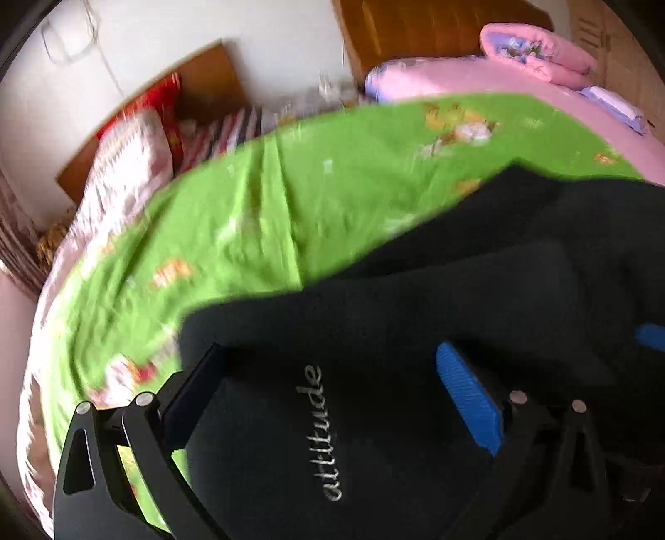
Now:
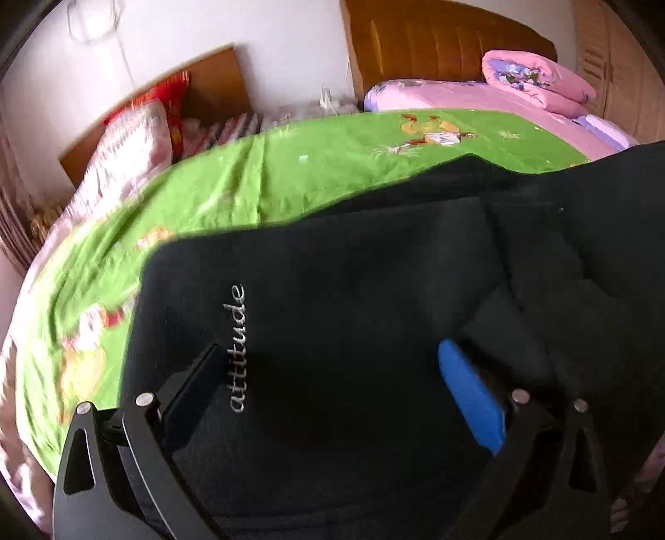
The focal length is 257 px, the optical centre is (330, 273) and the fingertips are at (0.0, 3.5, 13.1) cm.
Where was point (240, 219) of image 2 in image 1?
[273, 249]
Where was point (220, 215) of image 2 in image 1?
[248, 245]
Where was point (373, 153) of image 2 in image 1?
[407, 156]
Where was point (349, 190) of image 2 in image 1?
[395, 208]
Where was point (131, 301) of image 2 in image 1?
[162, 354]
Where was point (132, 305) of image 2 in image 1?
[164, 360]
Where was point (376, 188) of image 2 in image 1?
[436, 217]
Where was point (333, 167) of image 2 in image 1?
[366, 175]
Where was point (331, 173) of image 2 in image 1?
[366, 185]
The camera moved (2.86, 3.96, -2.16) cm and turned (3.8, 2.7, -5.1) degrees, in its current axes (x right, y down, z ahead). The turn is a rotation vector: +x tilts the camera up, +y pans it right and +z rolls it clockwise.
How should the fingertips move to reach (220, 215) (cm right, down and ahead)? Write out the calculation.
Match in image 1: (248, 245)
Lens distortion: too large to triangulate
Depth ≈ 23.2 cm
Right of the camera ≈ -10.8 cm
Down from the camera ≈ -5.7 cm
From the fingertips = (right, down, depth) - fingertips = (-10.8, -5.7, 23.2) - (0.0, 3.5, 13.1) = (-10.8, -9.2, 10.1) cm
Is that point where the fingertips would close? no
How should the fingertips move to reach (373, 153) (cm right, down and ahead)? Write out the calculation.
Match in image 1: (407, 156)
Lens distortion: large, but it has little effect on this depth
Corrected for the turn = (407, 156) rotated by (-3.8, -2.7, 5.1) degrees = (401, 184)
Disparity in y = 184 - 153 = 31 px
Pixels from centre = 184 - 273 = -89 px
Depth = (focal length × move down - pixels from centre × move ahead) / disparity = (257 × 3.96 - (-89) × (-2.16)) / 31 = (1017.72 - 192.24) / 31 = 825.48 / 31 = 26.6 cm
Right of the camera ≈ 4.8 cm
Down from the camera ≈ -13.5 cm
From the fingertips = (right, down, depth) - fingertips = (4.8, -13.5, 26.6) - (0.0, 3.5, 13.1) = (4.8, -17.0, 13.5) cm
Is that point where the fingertips would close? no
